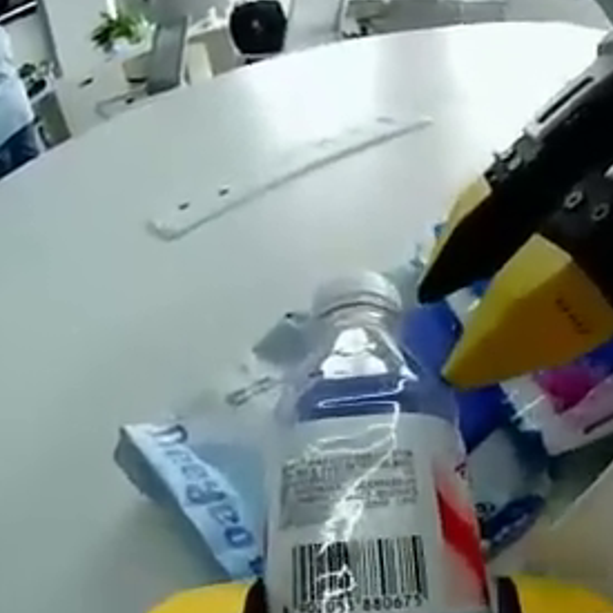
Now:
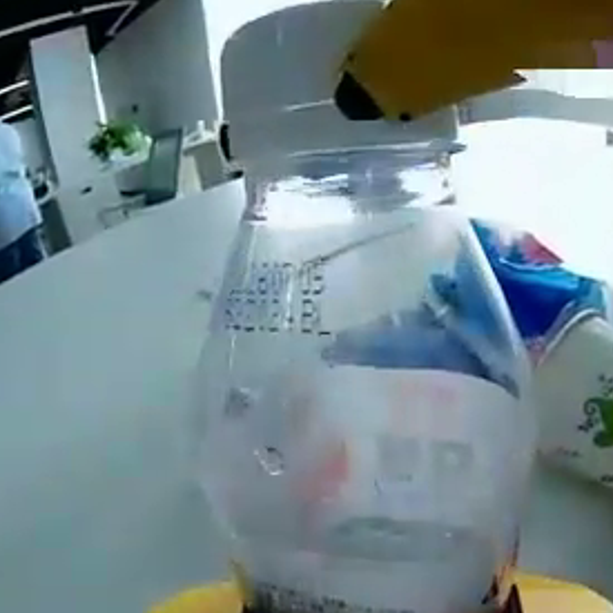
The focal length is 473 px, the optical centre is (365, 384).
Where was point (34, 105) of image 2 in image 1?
[37, 1]
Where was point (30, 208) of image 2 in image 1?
[20, 108]
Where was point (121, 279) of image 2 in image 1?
[75, 200]
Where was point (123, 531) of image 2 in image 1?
[20, 596]
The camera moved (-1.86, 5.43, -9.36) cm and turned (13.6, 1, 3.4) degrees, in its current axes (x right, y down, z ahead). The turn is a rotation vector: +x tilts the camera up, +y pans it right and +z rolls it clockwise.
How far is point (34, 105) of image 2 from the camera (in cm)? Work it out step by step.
In image 1: (37, 1)
Lens distortion: too large to triangulate
Depth ~ 359.2 cm
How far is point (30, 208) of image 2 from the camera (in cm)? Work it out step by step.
In image 1: (20, 108)
Lens distortion: too large to triangulate
Depth ~ 181.3 cm
